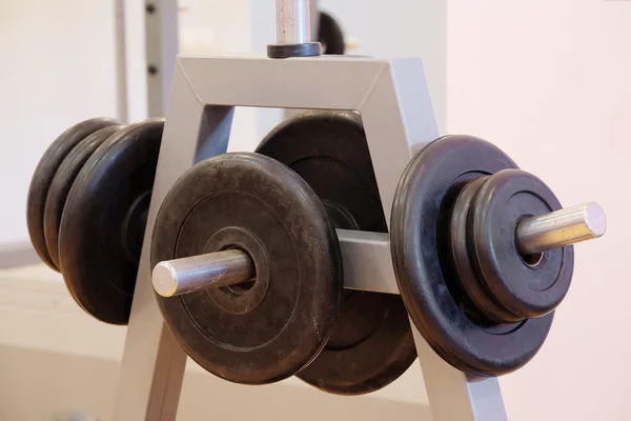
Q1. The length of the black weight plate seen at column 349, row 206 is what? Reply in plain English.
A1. Best guess, 1.2 feet.

